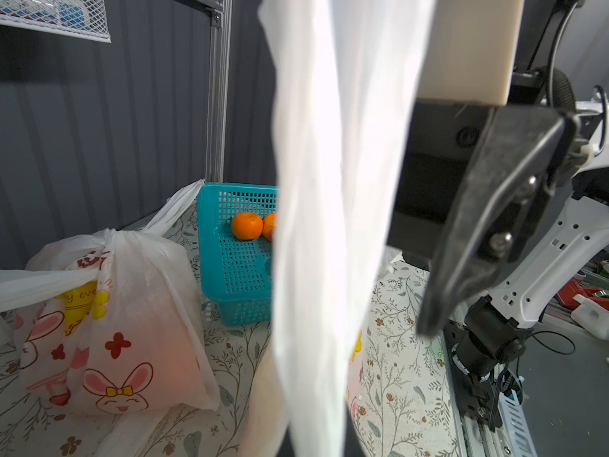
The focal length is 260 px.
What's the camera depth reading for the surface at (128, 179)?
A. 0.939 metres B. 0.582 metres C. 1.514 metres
B

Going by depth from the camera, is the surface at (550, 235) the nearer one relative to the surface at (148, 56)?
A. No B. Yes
B

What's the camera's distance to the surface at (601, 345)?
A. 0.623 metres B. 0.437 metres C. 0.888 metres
A

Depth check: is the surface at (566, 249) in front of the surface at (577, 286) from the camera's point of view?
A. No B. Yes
B

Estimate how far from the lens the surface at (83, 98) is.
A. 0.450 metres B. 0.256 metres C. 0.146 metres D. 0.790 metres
A

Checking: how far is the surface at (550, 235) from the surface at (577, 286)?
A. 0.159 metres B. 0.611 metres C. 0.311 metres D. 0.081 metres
B

